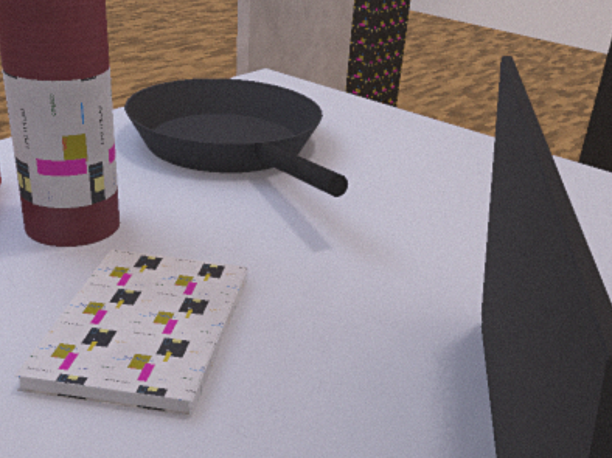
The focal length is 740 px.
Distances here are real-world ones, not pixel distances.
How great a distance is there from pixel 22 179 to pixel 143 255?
129 mm

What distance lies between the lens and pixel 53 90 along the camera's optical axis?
2.031 ft

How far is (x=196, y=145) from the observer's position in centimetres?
82.2

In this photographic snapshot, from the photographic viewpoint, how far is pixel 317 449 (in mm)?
479

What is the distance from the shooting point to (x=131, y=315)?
0.57 m

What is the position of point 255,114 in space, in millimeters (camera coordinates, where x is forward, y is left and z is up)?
(1019, 69, 155)

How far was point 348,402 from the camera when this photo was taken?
52.2 centimetres

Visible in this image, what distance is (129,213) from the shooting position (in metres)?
0.75

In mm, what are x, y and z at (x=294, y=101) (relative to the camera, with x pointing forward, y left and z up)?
(993, 15, 168)

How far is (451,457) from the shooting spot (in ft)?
1.58

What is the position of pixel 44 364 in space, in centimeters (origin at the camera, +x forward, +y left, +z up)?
(51.7, 18.2, -9.4)

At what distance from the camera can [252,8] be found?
2.47 meters

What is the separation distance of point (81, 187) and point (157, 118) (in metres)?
0.32

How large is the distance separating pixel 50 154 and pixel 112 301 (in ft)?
0.49

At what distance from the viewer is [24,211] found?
2.263ft
